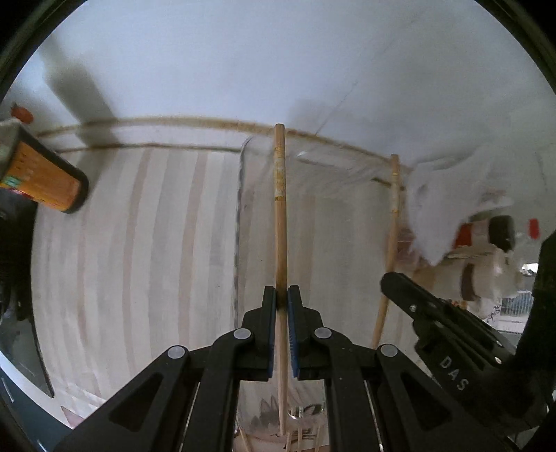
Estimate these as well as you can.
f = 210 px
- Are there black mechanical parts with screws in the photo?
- Yes, black mechanical parts with screws are visible.
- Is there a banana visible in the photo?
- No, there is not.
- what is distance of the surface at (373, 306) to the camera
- 11.5 inches
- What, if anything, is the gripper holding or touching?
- The gripper is touching thin wooden sticks.
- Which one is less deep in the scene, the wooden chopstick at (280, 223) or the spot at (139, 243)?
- The wooden chopstick
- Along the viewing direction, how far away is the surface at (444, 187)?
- 7.5 inches
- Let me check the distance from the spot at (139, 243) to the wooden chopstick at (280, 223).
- 7.8 inches
